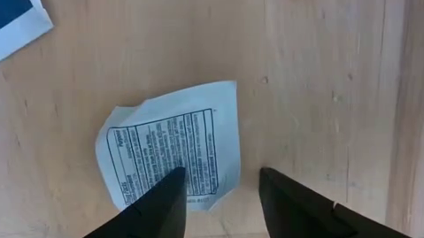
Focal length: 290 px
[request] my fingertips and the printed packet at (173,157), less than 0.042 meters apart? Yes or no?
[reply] Yes
